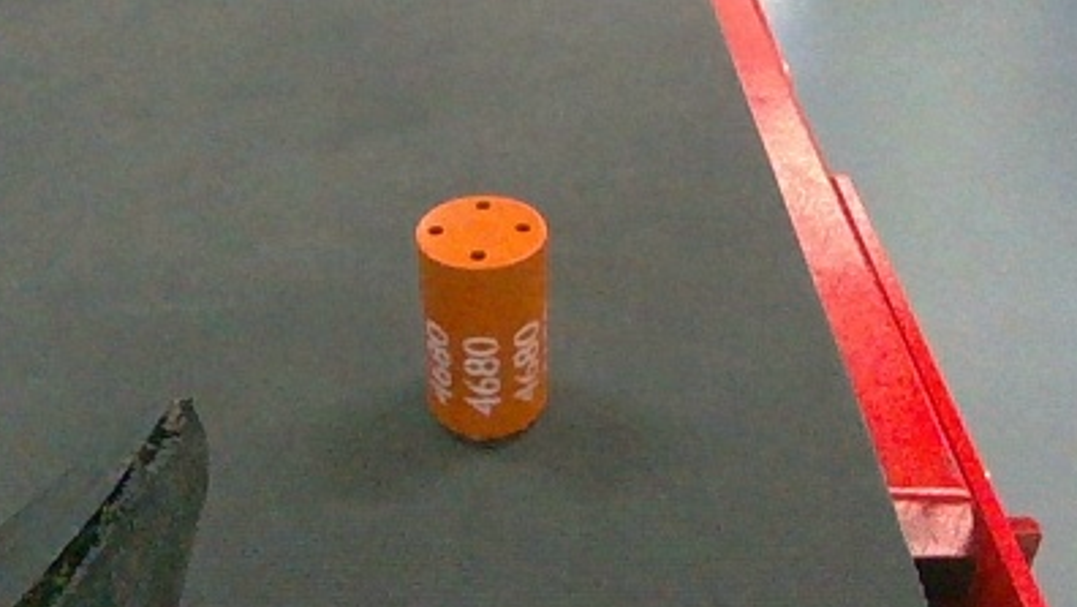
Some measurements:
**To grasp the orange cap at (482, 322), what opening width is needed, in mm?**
approximately 42 millimeters

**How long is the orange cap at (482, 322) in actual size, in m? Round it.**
approximately 0.09 meters

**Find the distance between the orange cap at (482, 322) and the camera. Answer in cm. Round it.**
approximately 36 centimeters

